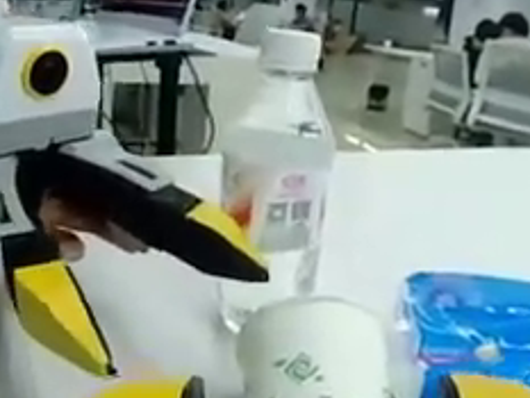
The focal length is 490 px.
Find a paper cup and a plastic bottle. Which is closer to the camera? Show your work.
Paper cup: at (310, 351), depth ≈ 18.2 cm
Plastic bottle: at (280, 144), depth ≈ 23.7 cm
Depths: 18.2 < 23.7
Answer: paper cup
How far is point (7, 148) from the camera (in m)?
0.20
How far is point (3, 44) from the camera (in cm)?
18.7
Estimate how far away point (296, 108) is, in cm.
24.1
